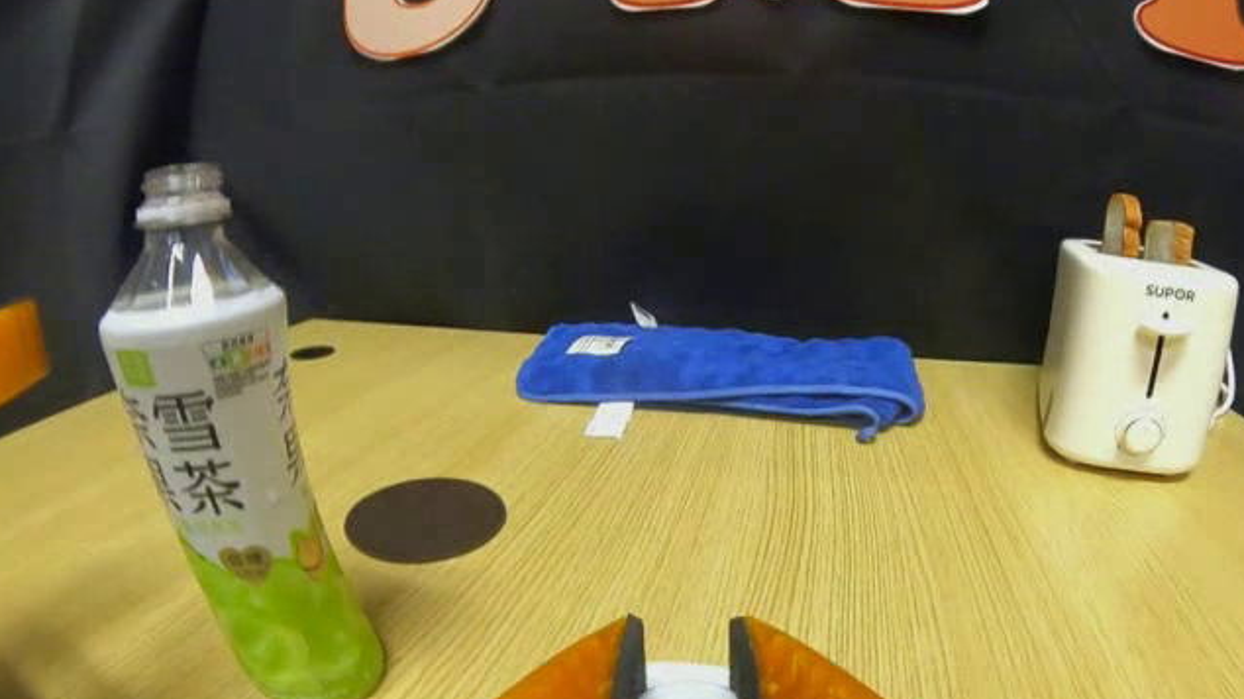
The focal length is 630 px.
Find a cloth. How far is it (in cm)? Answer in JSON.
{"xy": [723, 372], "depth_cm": 51.9}
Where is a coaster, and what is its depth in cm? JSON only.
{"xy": [422, 519], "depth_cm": 33.1}
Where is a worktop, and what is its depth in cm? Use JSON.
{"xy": [1084, 609], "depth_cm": 22.5}
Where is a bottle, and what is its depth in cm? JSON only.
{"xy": [224, 454], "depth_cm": 13.5}
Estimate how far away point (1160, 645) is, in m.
0.186
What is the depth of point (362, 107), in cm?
67.0
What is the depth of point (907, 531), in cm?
31.6
